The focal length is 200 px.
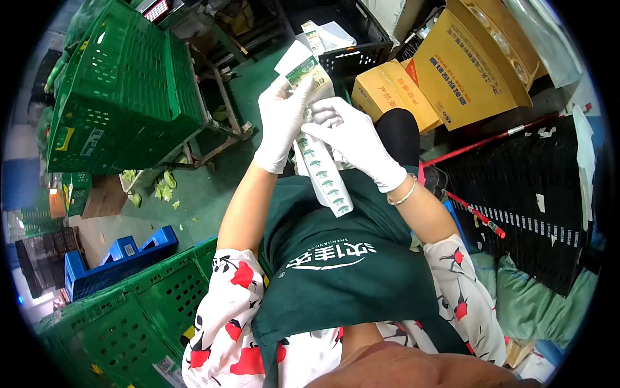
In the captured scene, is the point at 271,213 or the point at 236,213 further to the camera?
the point at 271,213

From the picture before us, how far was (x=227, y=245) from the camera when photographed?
326mm

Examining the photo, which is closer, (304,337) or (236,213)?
(304,337)

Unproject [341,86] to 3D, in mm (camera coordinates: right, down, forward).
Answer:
(184, -558, 926)

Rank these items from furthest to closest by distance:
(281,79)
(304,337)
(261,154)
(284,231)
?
(284,231)
(261,154)
(281,79)
(304,337)

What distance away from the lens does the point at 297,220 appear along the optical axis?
1.780 feet

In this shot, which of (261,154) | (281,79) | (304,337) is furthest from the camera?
(261,154)

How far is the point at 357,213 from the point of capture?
45.6 centimetres

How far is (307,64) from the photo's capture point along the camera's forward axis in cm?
24.6

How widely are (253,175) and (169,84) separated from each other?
616mm

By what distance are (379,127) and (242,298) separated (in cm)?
52.1

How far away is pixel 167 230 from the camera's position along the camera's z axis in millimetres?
1287

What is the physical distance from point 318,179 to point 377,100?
0.56 meters

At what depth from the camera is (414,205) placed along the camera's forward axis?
0.919ft

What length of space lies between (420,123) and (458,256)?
2.038 feet

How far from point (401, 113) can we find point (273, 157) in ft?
1.32

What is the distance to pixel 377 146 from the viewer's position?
256mm

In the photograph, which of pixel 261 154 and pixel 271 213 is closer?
pixel 261 154

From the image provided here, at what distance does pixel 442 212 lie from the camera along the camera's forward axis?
0.29 m

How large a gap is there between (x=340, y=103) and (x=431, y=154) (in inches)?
40.07

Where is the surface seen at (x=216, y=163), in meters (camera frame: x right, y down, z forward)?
(-0.603, -0.193, 1.236)

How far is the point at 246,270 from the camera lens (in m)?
0.28

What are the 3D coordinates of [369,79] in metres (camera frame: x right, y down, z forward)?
(0.258, -0.465, 0.695)
